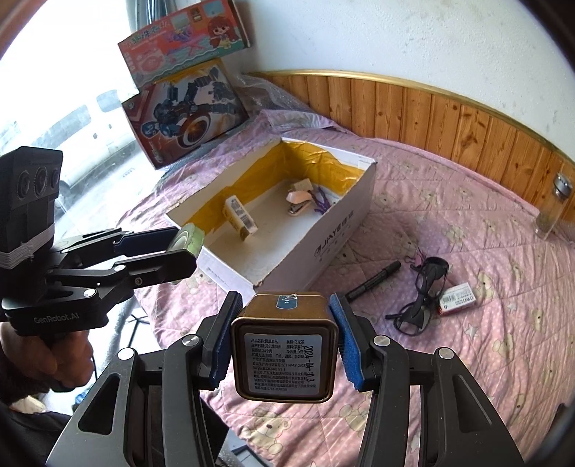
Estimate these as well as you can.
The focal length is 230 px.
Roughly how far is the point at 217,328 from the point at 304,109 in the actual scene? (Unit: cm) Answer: I get 87.0 cm.
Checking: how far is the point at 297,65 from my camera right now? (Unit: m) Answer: Around 0.690 m.
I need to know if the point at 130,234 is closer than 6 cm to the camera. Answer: no
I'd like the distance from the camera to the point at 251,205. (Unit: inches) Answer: The camera is 19.4 in from the point at 251,205.
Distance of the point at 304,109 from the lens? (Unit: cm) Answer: It's 77.9 cm away.
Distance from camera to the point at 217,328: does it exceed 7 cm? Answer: yes
